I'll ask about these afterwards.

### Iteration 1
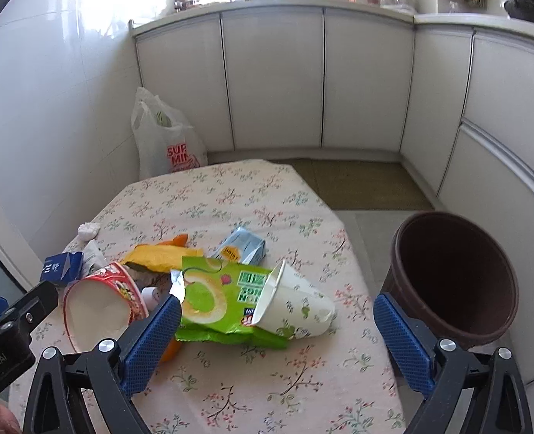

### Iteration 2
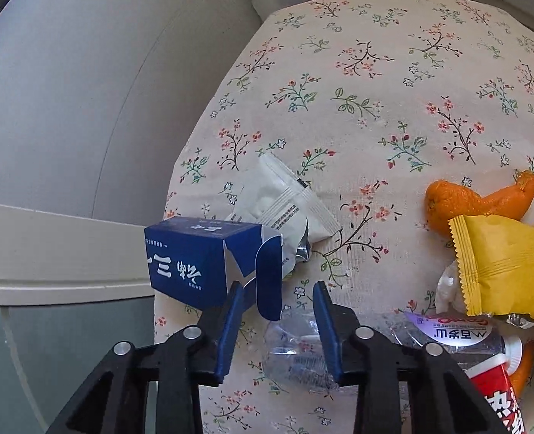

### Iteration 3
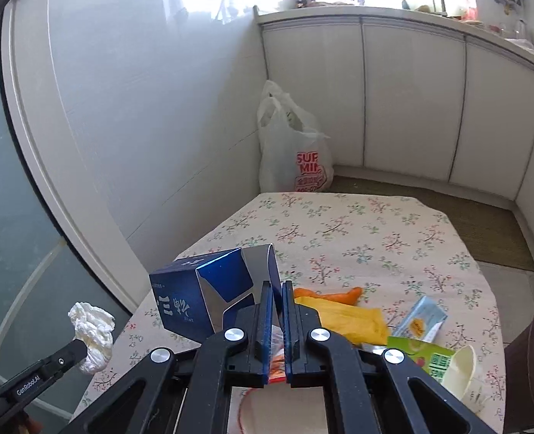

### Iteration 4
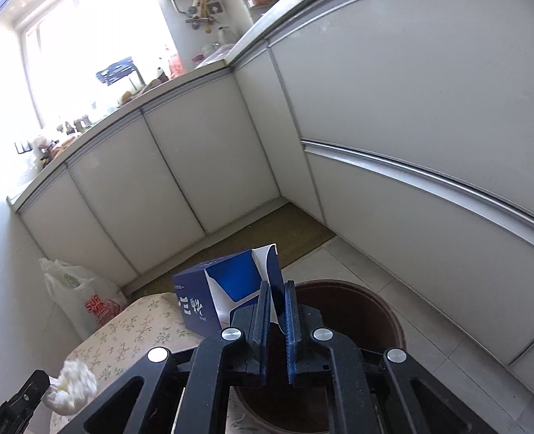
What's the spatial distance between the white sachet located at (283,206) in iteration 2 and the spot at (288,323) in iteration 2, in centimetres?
8.0 cm or so.
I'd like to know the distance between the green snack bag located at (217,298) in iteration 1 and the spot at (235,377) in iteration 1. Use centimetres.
Estimated: 9.7 cm.
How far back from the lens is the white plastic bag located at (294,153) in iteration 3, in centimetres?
I'd estimate 84.8 cm.
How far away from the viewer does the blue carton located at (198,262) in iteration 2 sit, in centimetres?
Depth: 15.3 cm.
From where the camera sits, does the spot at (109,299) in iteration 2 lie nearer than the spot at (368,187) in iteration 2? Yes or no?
no
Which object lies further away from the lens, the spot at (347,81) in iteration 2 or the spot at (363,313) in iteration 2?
The spot at (347,81) in iteration 2, I'd say.
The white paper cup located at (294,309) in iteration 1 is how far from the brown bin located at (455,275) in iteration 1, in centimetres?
~40.6 cm
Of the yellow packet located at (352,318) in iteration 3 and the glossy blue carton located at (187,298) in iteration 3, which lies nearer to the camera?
The glossy blue carton sits closer.
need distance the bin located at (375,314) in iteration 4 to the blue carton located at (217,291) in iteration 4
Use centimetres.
28.9 cm or so.
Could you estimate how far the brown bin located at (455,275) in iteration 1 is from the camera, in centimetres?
Depth: 38.1 cm.
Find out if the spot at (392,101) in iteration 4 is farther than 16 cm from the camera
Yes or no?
yes
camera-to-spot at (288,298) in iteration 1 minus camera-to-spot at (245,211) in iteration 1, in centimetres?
Approximately -20.9 cm.
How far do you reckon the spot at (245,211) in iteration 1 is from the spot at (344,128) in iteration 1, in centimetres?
approx 78.3 cm
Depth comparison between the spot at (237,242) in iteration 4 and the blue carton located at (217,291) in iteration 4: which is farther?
It's the spot at (237,242) in iteration 4.
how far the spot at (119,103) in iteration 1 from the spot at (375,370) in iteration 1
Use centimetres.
Just about 110.2 cm.
